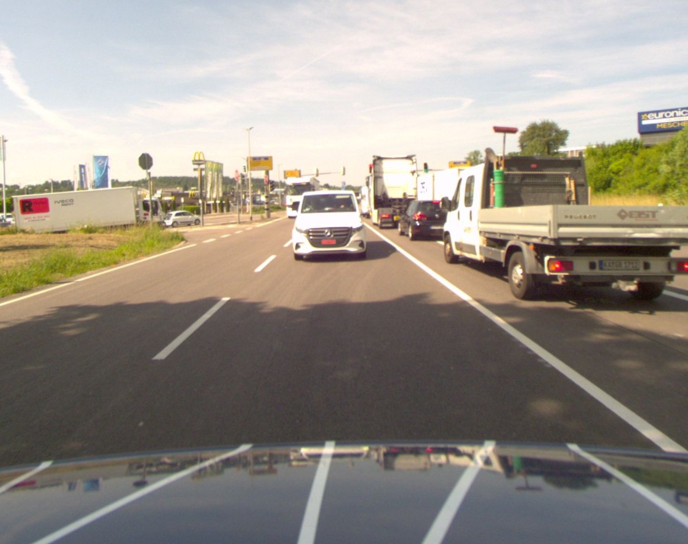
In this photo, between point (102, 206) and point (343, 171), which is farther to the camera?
point (343, 171)

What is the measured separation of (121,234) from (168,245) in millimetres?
8699

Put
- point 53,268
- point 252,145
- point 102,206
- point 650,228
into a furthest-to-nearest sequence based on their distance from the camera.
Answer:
point 252,145 → point 102,206 → point 53,268 → point 650,228

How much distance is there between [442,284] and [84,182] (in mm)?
65407

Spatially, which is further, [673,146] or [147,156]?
[673,146]

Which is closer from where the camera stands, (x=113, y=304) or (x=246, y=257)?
(x=113, y=304)

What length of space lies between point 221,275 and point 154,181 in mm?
17097

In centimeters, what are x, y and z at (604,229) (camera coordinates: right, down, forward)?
(312, -54, 576)

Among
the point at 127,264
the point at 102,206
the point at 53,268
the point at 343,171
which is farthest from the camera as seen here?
the point at 343,171

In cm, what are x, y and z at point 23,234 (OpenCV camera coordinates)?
(-1754, -206, 2524)

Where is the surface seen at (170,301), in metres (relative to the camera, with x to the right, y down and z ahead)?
(-3.08, 0.49, 8.42)

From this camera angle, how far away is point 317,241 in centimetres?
1174

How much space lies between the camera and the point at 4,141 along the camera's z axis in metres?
56.2

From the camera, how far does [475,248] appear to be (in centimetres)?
885

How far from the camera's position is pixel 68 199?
100ft

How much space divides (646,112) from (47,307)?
267 ft

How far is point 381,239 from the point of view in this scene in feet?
62.6

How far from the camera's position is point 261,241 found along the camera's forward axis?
2054 cm

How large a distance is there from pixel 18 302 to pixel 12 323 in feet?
6.63

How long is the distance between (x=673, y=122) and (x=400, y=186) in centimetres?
6157

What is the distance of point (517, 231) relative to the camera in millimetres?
6830

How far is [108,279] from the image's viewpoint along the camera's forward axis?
441 inches

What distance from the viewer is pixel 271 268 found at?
39.7ft
